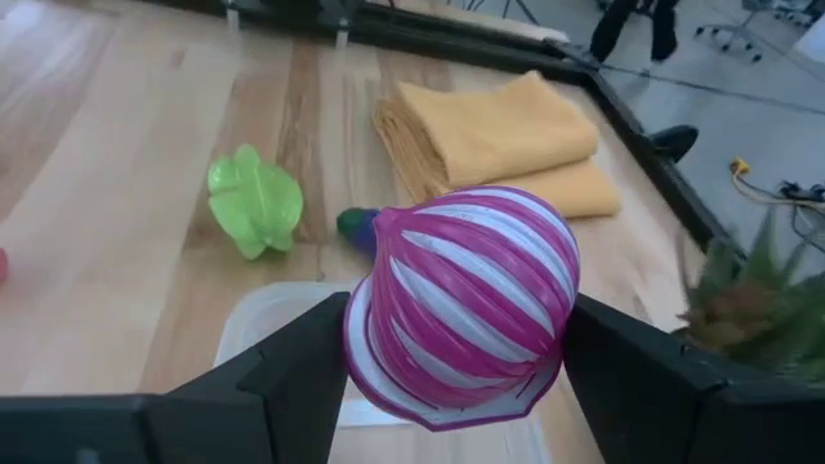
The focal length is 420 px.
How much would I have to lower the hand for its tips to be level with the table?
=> 121 mm
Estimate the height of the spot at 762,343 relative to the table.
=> 93 mm
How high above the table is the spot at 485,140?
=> 38 mm
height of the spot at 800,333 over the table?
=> 101 mm
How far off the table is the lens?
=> 208 mm
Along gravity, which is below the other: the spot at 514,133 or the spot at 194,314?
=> The spot at 194,314
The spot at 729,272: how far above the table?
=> 97 mm
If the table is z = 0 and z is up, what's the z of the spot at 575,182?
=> 17 mm
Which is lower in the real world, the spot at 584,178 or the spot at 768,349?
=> The spot at 584,178
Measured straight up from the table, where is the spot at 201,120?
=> 0 mm
